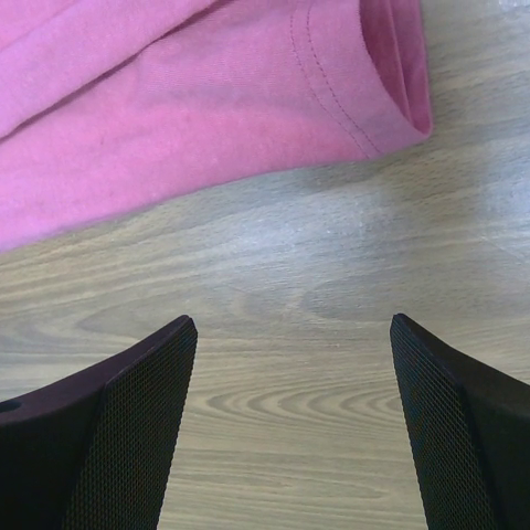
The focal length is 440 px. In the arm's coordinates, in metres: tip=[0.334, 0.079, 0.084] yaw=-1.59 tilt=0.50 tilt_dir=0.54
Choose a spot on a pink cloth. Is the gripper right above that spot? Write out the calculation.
Pink cloth: at (99, 109)
Spot straight below the gripper: (334, 251)
Offset right in the image ≈ -0.112 m
Offset up in the image ≈ 0.062 m
Image right, in the arm's axes = (cos(yaw), sin(yaw)) = (cos(-1.59), sin(-1.59)) = (-0.019, -1.000)
Image up, in the arm's axes = (-sin(yaw), cos(yaw)) = (1.000, -0.019)
Move = offset right × image right + offset up × image up = -0.112 × (-0.019, -1.000) + 0.062 × (1.000, -0.019) = (0.064, 0.111) m
New position = tip + move = (0.334, 0.079) + (0.064, 0.111) = (0.398, 0.190) m
Distance to move = √(0.064² + 0.111²) = 0.128 m
Lined up (within 0.02 m)? 0.128 ≥ 0.02, so no
